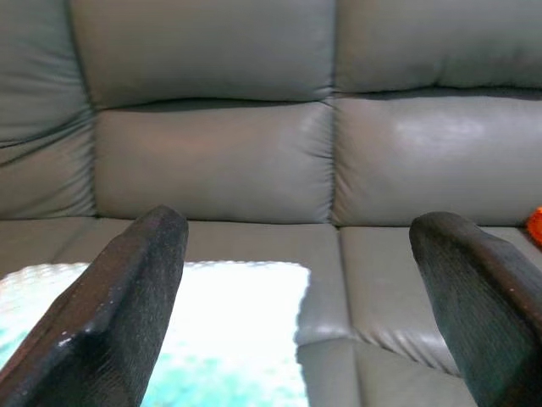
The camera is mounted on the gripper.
So how far away from us is point (492, 345) in this picture (mm)? Digits only.
=> 66
Range to point (319, 321) (mm)? Digits only.
=> 545
From this vantage point, how far off is point (63, 41) (mm)? Digits only.
=> 806
Next, the distance between point (417, 255) and point (63, 41). (in mm) Digits only.
=> 966
From the camera, how far is point (417, 255) (mm)? Digits only.
=> 101
What depth does the camera see point (258, 391) at (mm)? Digits only.
=> 354
What's the range from the camera to point (57, 271) (mm)? Digits only.
=> 501
Let me know the depth of point (79, 160). (in mm) Digits only.
=> 867
